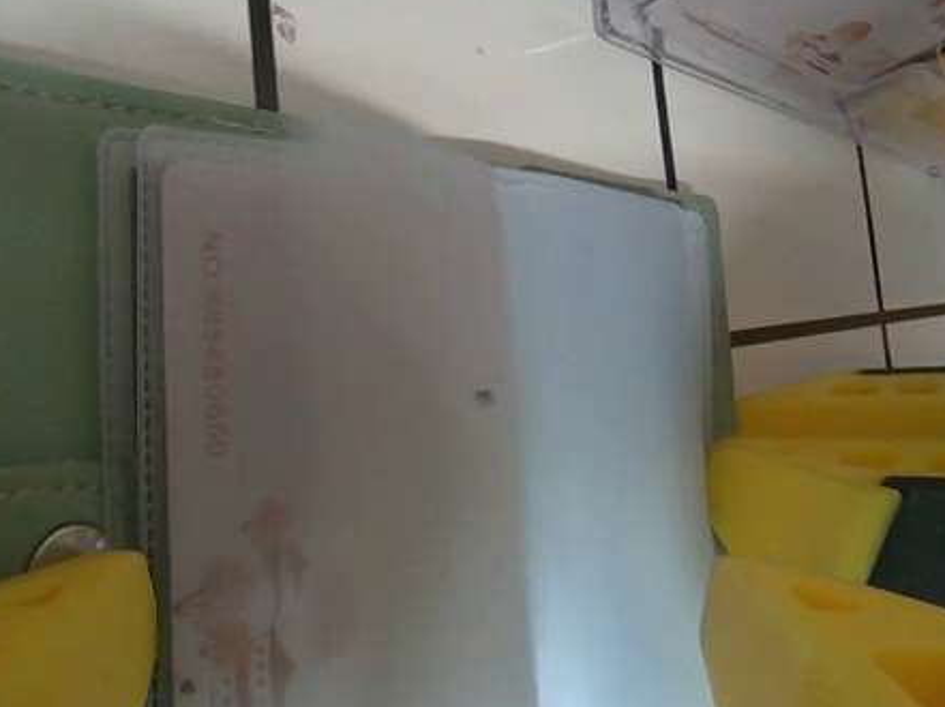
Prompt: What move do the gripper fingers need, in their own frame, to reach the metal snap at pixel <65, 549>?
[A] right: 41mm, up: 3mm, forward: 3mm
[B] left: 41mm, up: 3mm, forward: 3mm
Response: [B] left: 41mm, up: 3mm, forward: 3mm

